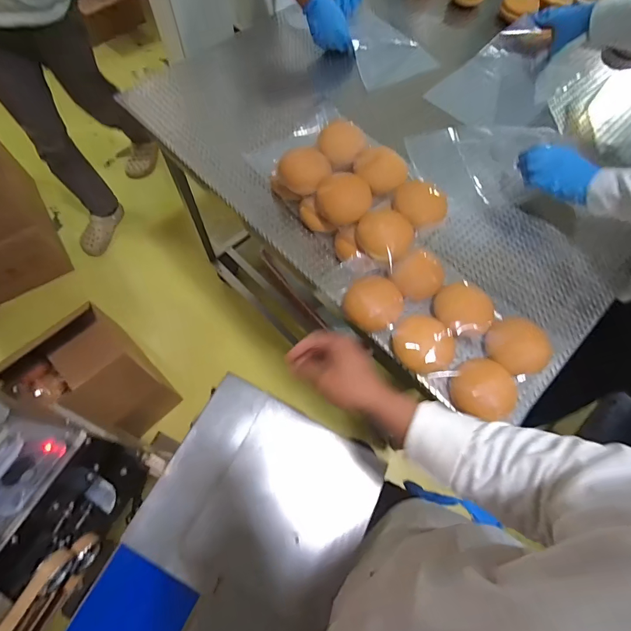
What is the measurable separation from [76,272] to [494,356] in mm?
1735

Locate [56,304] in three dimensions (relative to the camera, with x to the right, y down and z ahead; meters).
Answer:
(-1.097, -0.048, 1.569)

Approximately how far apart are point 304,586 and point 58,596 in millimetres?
329

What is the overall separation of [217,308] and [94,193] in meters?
0.68

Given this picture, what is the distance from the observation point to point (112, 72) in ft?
6.65

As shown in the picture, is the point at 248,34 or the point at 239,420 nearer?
the point at 239,420

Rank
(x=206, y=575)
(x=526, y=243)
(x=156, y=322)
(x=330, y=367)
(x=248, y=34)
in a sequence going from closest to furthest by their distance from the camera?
(x=330, y=367) → (x=206, y=575) → (x=526, y=243) → (x=248, y=34) → (x=156, y=322)

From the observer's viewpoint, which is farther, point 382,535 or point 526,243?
point 526,243

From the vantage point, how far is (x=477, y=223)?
73.4 cm

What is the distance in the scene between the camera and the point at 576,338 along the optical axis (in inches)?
25.05

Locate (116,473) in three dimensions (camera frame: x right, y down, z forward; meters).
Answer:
(-0.315, 0.251, 0.587)

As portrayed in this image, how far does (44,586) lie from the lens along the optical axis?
448 millimetres

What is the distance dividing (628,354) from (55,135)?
80.73 inches

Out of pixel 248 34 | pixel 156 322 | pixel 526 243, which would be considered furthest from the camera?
pixel 156 322

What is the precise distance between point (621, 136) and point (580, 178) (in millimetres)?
398

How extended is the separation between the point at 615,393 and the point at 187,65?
203.6 cm

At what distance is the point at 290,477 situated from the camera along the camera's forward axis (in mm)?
582

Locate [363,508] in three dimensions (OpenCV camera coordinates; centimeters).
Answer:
(7.8, 31.5, 60.6)

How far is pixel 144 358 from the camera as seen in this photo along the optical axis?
1.46 metres

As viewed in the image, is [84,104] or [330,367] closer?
[330,367]

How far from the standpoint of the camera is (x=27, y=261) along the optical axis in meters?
1.55

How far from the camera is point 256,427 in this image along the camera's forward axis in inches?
23.88

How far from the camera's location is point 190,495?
0.56m
